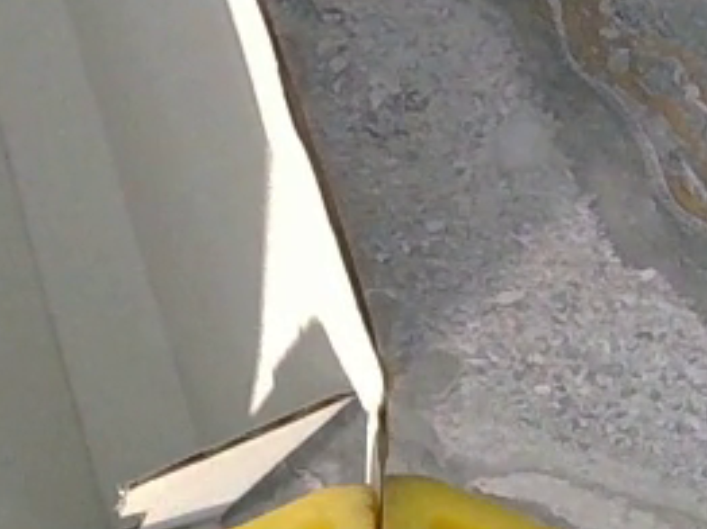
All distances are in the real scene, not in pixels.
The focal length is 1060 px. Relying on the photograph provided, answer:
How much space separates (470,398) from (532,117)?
0.064 m

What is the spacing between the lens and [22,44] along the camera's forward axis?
0.765ft

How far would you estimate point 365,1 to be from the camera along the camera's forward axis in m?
0.249

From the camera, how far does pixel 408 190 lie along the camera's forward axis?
0.240 meters

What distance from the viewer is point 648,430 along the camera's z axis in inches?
8.70

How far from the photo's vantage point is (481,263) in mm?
234

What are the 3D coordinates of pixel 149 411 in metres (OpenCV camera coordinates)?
(-0.040, 0.028, 0.212)

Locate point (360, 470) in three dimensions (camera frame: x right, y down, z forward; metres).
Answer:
(0.001, 0.044, 0.233)

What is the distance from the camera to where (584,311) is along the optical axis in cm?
22.7

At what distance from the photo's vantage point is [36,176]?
0.743ft

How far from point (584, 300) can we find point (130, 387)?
9.6cm

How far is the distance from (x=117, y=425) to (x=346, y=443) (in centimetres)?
5.0

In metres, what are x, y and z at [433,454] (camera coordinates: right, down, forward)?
(0.017, 0.040, 0.230)

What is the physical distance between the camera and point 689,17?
0.231 metres

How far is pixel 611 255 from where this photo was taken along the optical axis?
0.747 feet
